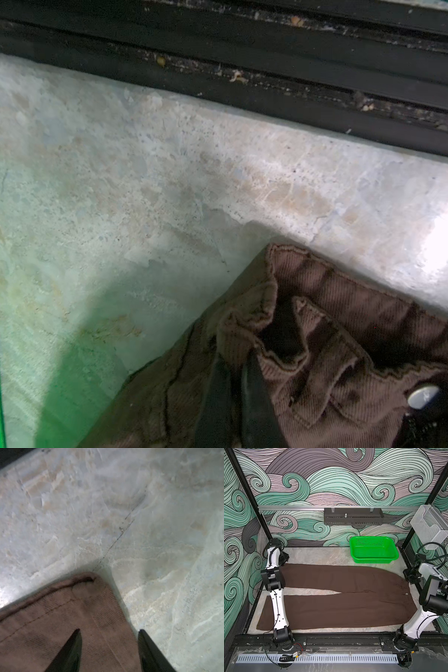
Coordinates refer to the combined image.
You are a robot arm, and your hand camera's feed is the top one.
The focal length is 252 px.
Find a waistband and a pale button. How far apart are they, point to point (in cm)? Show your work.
Waistband: pixel (332, 310), depth ≈ 13.4 cm
Pale button: pixel (423, 396), depth ≈ 12.9 cm
Difference across the image ≈ 6.0 cm
Depth difference = 13.4 − 12.9 = 0.5 cm
Total distance = √(difference across the image² + depth difference²) = √(6.0² + 0.5²) = 6.0 cm
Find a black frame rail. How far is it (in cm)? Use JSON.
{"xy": [332, 77], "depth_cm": 13.1}
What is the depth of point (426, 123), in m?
0.131
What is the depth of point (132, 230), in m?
0.154
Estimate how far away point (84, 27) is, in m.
0.151
